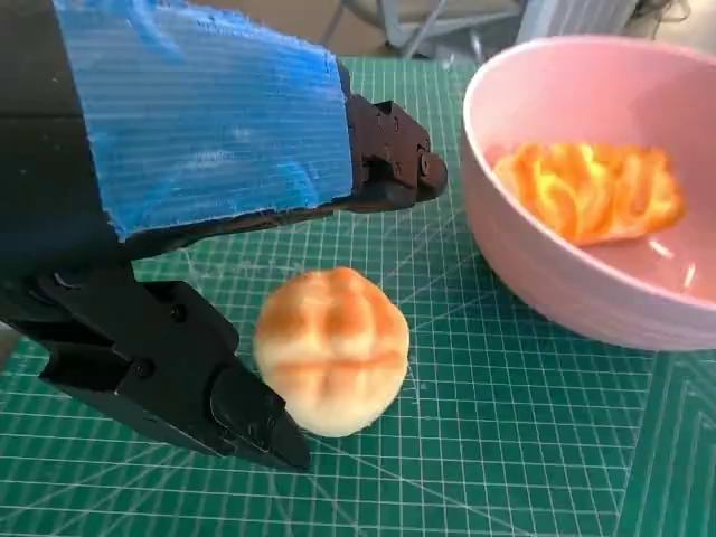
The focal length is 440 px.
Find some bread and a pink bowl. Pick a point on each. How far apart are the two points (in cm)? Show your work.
Bread: pixel (331, 340), depth ≈ 17.4 cm
Pink bowl: pixel (642, 293), depth ≈ 14.5 cm
Difference across the image ≈ 10.7 cm
Depth difference = 17.4 - 14.5 = 2.9 cm
Straight-line distance = √(difference across the image² + depth difference²) = √(10.7² + 2.9²) = 11.1 cm
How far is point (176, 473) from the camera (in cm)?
19.2
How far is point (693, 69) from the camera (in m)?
0.25
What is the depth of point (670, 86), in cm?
25.9
